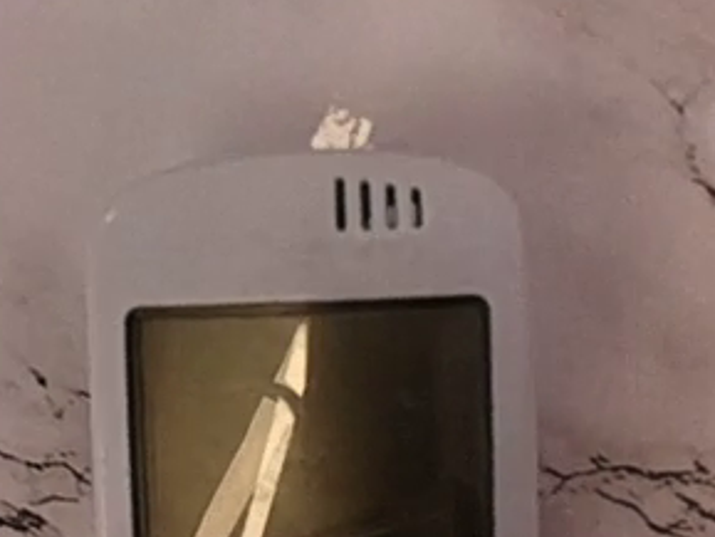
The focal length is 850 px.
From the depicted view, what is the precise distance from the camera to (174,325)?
3.27 inches

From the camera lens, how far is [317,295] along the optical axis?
83 millimetres

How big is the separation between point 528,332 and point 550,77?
3.9 centimetres

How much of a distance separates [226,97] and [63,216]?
1.03 inches

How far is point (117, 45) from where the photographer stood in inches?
4.20

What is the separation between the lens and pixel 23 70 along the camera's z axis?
0.349 ft

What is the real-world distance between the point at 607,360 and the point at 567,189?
0.072 ft

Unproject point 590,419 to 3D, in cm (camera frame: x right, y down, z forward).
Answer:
(2.9, 1.9, 10.3)

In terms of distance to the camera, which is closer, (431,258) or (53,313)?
(431,258)

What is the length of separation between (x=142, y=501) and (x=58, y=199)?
43 millimetres

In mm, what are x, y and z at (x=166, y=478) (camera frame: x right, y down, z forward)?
(-19, 21, 82)

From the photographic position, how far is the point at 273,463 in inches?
3.21

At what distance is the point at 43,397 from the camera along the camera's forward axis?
10.4 centimetres

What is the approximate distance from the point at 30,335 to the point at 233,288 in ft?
0.12

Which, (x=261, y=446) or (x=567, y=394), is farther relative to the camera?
(x=567, y=394)

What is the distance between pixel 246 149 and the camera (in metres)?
0.11

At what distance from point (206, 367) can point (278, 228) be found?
15 millimetres

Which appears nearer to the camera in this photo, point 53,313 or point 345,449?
point 345,449

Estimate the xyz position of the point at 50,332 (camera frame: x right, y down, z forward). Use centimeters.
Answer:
(-3.9, 0.9, 10.4)

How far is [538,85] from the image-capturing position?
0.11m

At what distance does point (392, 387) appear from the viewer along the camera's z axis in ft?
0.27
